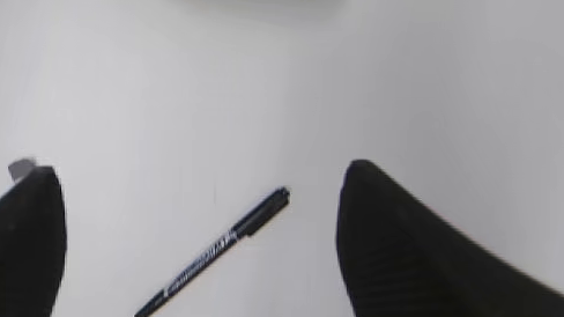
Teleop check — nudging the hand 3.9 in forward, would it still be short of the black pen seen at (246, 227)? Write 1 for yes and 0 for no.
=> 1
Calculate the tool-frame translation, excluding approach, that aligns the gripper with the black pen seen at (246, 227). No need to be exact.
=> Right 3 cm; down 18 cm.
